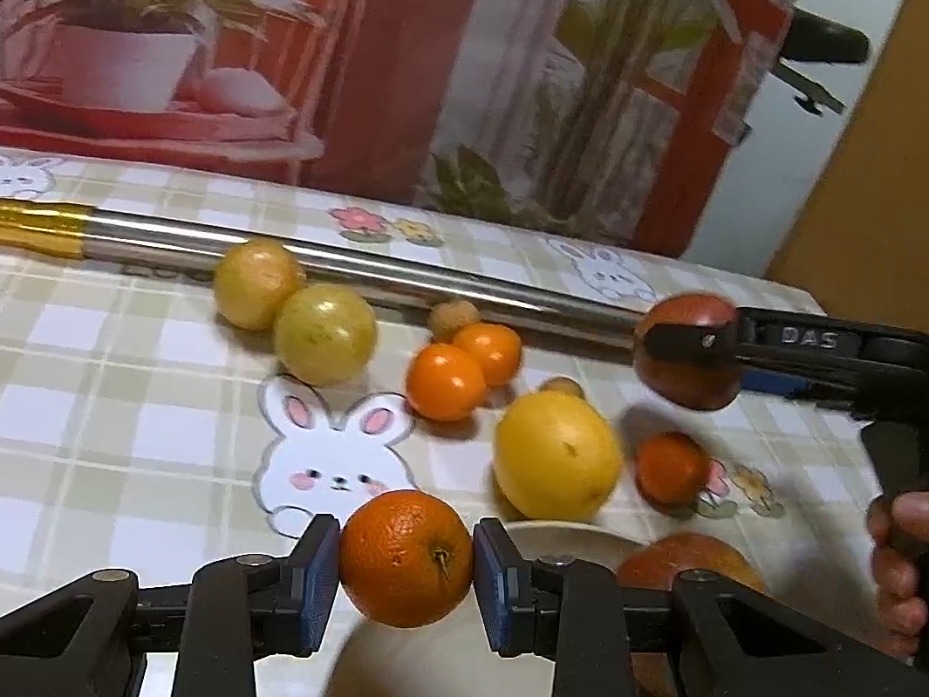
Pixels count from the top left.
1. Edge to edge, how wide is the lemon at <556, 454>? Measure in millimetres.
Just about 53 millimetres.
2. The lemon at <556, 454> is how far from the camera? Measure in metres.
Roughly 0.251 metres from the viewpoint.
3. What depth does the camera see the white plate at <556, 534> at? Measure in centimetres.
That's 23.6 centimetres.
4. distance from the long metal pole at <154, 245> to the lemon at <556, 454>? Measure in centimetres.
About 22.6 centimetres apart.
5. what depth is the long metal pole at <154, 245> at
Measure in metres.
It's 0.322 metres away.
